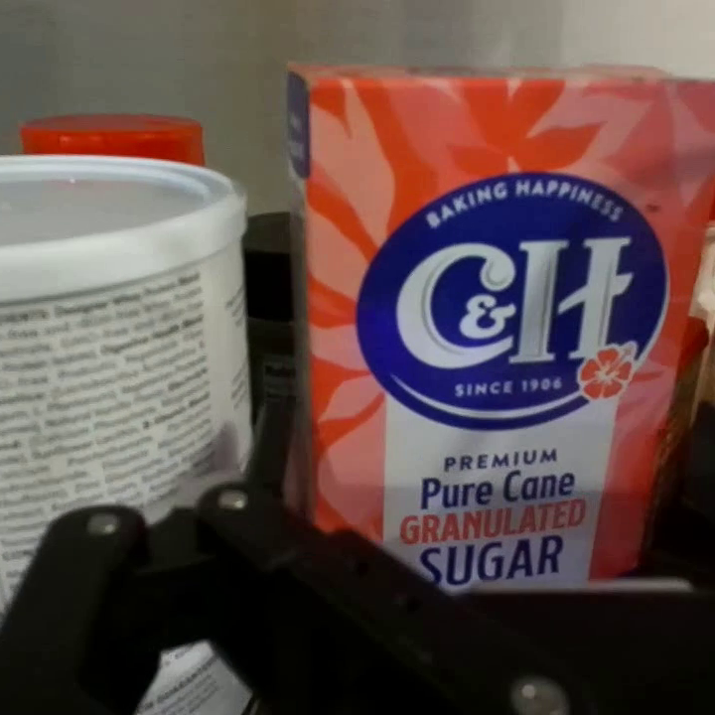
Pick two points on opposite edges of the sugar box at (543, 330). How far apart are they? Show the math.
True size ≈ 9.4 cm
Endpoints: (302, 326), (678, 333)
Size in pixels = √((678 - 302)² + (333 - 326)²) = 376 px
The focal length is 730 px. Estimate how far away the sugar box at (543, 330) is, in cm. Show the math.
Distance from the camera = focal length × true size / size in pixels = 730 × 9.4 / 376 = 18.2 cm
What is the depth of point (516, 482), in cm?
19.0
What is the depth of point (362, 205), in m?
0.153
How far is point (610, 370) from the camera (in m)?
0.182
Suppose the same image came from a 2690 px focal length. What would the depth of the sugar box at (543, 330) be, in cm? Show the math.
Distance from the camera = focal length × true size / size in pixels = 2690 × 9.4 / 376 = 67.2 cm
